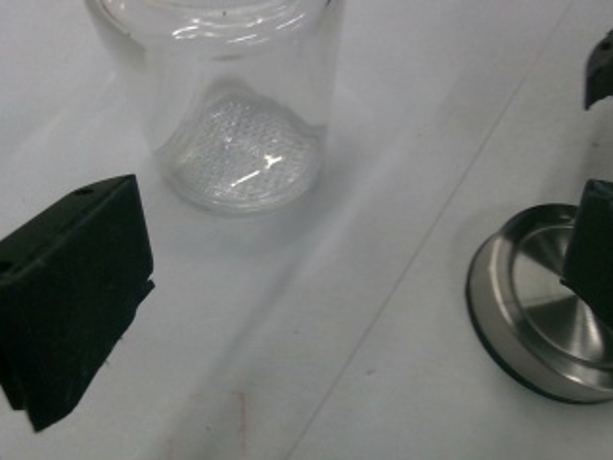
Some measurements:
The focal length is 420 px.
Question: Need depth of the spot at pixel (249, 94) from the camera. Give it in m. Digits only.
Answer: 0.208

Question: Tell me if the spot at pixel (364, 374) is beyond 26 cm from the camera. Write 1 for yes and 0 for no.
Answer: 0

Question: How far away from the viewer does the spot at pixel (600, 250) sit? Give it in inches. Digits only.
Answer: 2.6

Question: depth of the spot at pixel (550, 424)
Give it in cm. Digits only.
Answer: 13.6

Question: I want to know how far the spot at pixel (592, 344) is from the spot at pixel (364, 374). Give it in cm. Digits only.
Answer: 7.7

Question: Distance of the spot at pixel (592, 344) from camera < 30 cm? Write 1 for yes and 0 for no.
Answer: 1

